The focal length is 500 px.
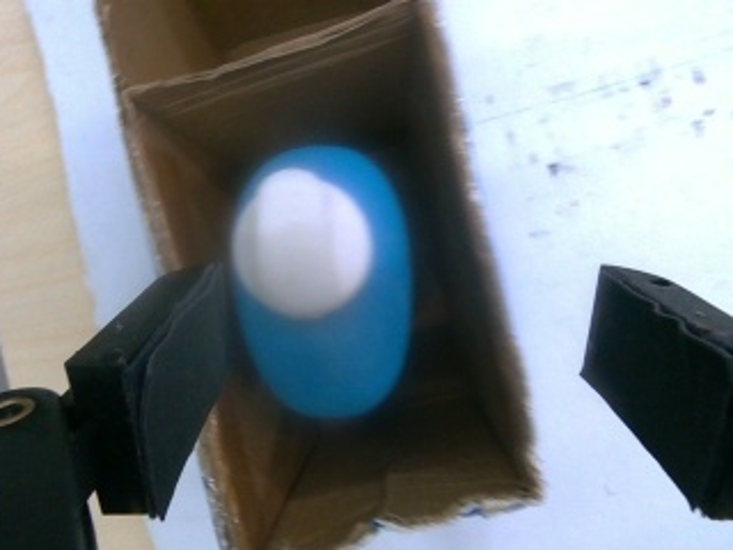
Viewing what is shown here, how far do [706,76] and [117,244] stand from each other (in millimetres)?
384

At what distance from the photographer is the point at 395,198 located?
0.149 meters

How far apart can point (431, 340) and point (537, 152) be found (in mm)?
131

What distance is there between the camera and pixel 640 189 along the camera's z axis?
30.0 cm

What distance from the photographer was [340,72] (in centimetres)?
17.4

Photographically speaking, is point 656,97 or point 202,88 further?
point 656,97

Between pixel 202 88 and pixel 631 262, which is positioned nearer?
pixel 202 88

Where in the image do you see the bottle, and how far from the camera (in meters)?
(326,280), 0.113 meters

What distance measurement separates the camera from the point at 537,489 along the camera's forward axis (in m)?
0.139

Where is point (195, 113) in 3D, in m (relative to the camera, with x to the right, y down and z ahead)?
(-0.058, -0.055, 0.169)

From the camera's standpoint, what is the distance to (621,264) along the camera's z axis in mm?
298

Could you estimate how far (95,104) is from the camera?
0.330 meters

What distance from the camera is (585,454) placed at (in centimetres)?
29.6

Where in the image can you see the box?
(493, 379)

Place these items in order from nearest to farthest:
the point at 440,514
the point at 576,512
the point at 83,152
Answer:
the point at 440,514 → the point at 576,512 → the point at 83,152

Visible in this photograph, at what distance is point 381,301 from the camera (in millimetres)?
134

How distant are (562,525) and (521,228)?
0.179 m

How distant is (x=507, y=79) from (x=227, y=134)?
0.630 ft

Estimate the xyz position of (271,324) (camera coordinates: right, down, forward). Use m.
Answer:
(-0.021, 0.011, 0.112)
